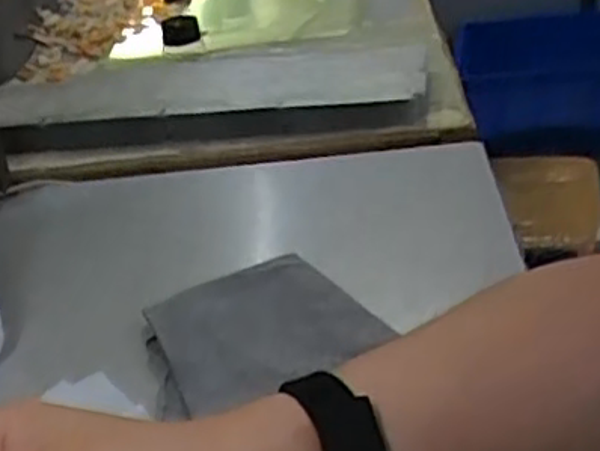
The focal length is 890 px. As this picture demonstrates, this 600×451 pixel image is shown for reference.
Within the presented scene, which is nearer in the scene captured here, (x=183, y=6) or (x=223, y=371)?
(x=223, y=371)

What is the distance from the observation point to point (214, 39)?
1.08 meters

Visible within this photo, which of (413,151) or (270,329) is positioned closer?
(270,329)

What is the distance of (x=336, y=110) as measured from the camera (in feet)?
2.48

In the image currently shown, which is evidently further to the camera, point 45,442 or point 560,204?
point 560,204

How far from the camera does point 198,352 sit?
1.645ft

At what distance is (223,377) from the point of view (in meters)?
0.48

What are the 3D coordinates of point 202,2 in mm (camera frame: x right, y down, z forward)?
(-140, -318, 1274)

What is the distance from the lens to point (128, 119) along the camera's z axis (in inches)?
31.22

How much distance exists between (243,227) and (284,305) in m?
0.12

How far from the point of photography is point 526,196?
4.801ft

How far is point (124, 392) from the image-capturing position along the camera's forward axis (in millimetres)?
491

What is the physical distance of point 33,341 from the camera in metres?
0.55

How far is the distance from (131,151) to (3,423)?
487 mm

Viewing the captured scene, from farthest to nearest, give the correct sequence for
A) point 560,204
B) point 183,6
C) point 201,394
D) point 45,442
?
point 560,204 → point 183,6 → point 201,394 → point 45,442

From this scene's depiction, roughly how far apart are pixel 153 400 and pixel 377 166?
287mm

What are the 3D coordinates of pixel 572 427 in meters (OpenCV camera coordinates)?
(0.113, 0.085, 0.385)

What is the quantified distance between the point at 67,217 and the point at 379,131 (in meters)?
0.27

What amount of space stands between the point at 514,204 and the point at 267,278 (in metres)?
0.95

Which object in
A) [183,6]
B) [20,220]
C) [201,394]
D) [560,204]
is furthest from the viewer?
[560,204]

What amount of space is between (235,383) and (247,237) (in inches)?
6.65

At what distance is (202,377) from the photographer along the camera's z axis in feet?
1.60

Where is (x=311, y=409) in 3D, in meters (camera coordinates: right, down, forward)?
(0.004, 0.071, 0.343)
